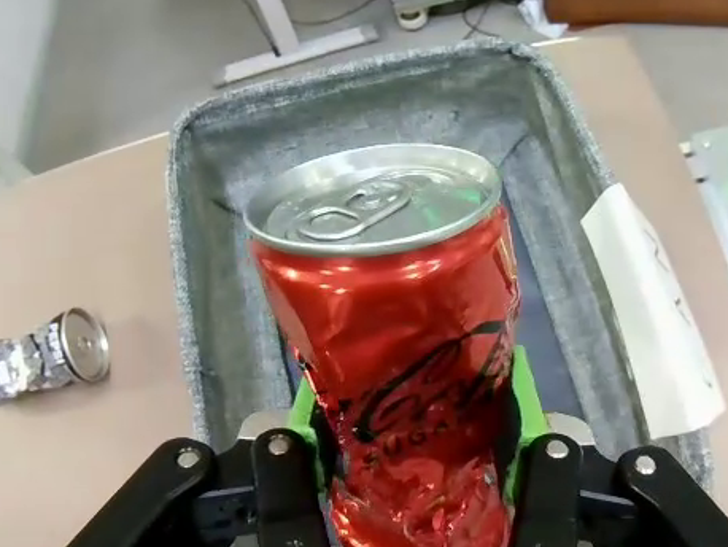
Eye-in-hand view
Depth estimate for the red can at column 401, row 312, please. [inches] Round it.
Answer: Roughly 4 inches
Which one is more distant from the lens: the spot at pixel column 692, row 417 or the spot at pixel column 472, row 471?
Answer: The spot at pixel column 692, row 417
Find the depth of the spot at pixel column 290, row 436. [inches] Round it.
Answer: Roughly 4 inches
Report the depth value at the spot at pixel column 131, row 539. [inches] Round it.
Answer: Roughly 3 inches
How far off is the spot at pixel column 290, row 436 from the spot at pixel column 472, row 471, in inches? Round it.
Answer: Roughly 2 inches
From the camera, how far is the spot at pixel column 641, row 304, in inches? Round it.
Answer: Roughly 10 inches
